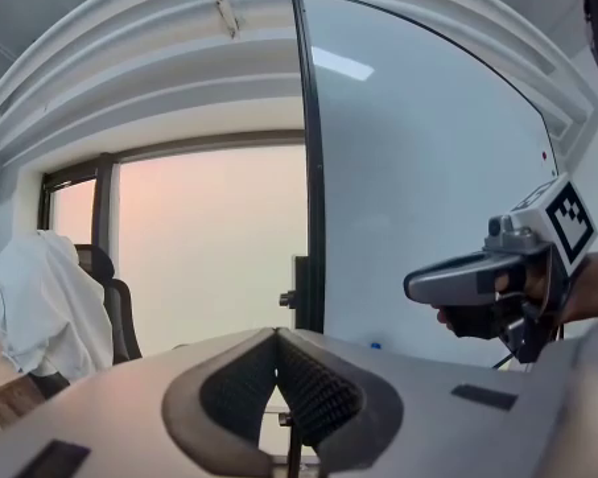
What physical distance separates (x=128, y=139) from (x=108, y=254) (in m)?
0.748

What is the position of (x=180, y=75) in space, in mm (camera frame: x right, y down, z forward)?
(-562, -817, 702)

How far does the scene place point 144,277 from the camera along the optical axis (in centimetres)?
101.2

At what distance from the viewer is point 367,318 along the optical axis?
268mm

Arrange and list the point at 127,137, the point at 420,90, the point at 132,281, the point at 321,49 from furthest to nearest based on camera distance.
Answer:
the point at 132,281 > the point at 127,137 > the point at 420,90 > the point at 321,49

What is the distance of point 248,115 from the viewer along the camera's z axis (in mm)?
860

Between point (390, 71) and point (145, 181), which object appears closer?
point (390, 71)

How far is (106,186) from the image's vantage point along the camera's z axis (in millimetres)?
920

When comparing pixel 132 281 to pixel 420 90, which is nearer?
pixel 420 90

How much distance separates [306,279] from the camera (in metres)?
0.239

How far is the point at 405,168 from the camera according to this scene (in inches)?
11.13

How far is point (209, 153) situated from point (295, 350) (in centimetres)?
123.2

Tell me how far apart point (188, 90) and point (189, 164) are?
0.438 m

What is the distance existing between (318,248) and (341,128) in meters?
0.171

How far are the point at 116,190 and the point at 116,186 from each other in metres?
0.028

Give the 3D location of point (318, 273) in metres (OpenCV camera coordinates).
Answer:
(0.025, 0.044, 0.249)

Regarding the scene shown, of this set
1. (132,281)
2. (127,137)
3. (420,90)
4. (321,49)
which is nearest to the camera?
(321,49)

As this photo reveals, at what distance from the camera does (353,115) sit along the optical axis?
264mm

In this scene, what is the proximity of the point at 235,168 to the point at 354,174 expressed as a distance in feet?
3.163

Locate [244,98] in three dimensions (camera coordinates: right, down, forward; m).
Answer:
(-0.226, -0.632, 0.752)

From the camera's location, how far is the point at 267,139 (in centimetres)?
103.4

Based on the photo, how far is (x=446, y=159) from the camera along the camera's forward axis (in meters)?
0.306
